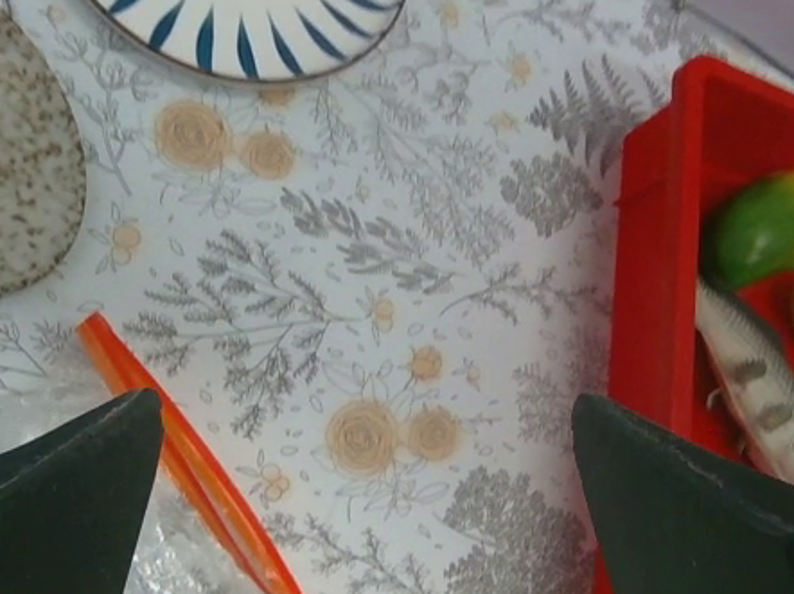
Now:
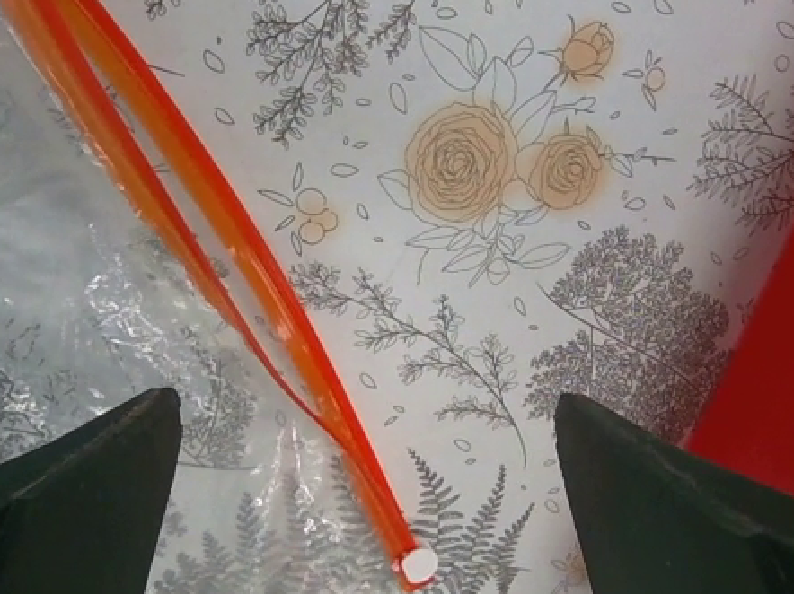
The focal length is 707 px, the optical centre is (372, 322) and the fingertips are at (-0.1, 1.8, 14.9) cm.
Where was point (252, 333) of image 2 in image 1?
[244, 555]
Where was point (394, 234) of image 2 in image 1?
[327, 488]
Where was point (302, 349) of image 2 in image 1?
[277, 574]
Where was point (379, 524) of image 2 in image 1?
out of view
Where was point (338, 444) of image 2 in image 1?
out of view
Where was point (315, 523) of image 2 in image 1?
out of view
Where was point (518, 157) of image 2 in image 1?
[398, 429]
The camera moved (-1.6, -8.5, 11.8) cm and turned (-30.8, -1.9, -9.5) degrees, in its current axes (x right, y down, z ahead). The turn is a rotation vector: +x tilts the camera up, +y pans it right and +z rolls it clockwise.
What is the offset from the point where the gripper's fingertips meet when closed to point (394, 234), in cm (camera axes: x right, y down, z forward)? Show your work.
In image 1: (327, 488)
Lens distortion: small
Without the rotation = (327, 488) rotated by (30.8, 1.9, 9.5) degrees = (356, 92)
Shift in y = 92 − 234 = -142 px
Pixels from centre = 92 − 322 = -230 px
Depth = (focal length × move down − pixels from centre × move ahead) ÷ shift = (707 × (-8.5) − (-230) × 11.8) ÷ (-142) = (-6009.5 − (-2714)) ÷ (-142) = -3295.5 ÷ (-142) = 23.2 cm
Right of the camera = (x − centre x) × depth ÷ focal length = (394 − 372) × 23.2 ÷ 707 = 0.7 cm
Down from the camera = (y − centre y) × depth ÷ focal length = (234 − 322) × 23.2 ÷ 707 = -2.9 cm
Offset = (right, down, depth) − fingertips = (0.7, -2.9, 23.2) − (-0.1, 1.8, 14.9) = (0.8, -4.7, 8.3) cm
Between the fingers? no
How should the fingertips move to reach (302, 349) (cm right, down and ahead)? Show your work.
In image 1: (277, 574)
Lens distortion: small
Without the rotation = (277, 574) rotated by (30.8, 1.9, 9.5) degrees = (297, 167)
Shift in y = 167 − 349 = -182 px
Pixels from centre = 167 − 322 = -155 px
Depth = (focal length × move down − pixels from centre × move ahead) ÷ shift = (707 × (-8.5) − (-155) × 11.8) ÷ (-182) = (-6009.5 − (-1829)) ÷ (-182) = -4180.5 ÷ (-182) = 23.0 cm
Right of the camera = (x − centre x) × depth ÷ focal length = (302 − 372) × 23.0 ÷ 707 = -2.3 cm
Down from the camera = (y − centre y) × depth ÷ focal length = (349 − 322) × 23.0 ÷ 707 = 0.9 cm
Offset = (right, down, depth) − fingertips = (-2.3, 0.9, 23.0) − (-0.1, 1.8, 14.9) = (-2.2, -0.9, 8.1) cm
Between the fingers? no
